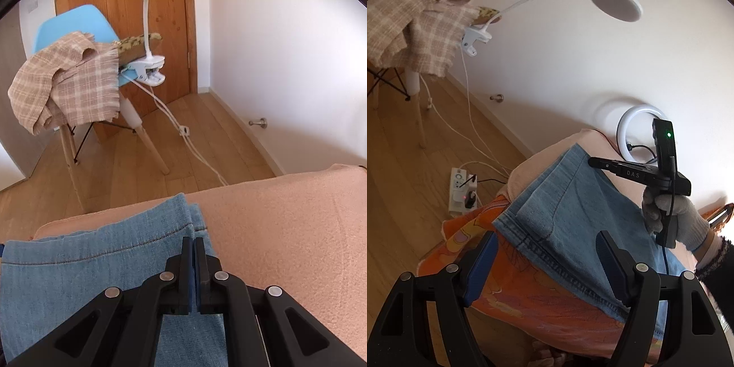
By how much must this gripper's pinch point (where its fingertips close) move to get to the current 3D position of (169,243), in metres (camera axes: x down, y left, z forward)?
(0.001, 0.016, 0.002)

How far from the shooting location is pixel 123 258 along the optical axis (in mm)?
121

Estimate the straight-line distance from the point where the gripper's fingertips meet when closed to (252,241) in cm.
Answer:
5.4

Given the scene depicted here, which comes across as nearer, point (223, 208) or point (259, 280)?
point (259, 280)

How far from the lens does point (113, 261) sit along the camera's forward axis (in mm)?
120

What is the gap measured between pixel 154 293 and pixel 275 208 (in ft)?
0.448

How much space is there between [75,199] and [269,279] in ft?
2.467

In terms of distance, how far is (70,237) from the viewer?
0.460 ft

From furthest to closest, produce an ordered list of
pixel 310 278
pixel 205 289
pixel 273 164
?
pixel 273 164, pixel 310 278, pixel 205 289

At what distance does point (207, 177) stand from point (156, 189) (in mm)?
198

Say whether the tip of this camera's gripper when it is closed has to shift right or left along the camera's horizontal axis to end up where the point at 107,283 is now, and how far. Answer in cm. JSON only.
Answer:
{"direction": "left", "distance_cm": 6.4}

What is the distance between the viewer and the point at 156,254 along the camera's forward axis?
12.2cm

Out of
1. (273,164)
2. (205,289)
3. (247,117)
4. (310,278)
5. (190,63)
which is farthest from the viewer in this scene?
(190,63)

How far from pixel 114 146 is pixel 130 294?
890mm

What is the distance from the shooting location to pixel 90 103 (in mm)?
298

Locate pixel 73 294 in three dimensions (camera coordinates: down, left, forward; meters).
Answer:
(0.090, 0.092, 0.101)

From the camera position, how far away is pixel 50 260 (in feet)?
0.392

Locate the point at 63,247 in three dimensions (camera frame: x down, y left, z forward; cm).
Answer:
(5.9, 11.6, 13.0)

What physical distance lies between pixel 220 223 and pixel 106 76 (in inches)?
13.96

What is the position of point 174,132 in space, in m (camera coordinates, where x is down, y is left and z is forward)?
(-0.266, 0.047, 0.883)

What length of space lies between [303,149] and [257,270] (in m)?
0.513

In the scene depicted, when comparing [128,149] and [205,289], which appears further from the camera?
[128,149]

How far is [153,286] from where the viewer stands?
0.217 ft

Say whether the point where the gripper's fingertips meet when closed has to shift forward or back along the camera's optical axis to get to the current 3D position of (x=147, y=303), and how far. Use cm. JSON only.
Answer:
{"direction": "back", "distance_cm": 7.1}

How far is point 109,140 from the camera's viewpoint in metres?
0.897

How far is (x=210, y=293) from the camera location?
0.219ft
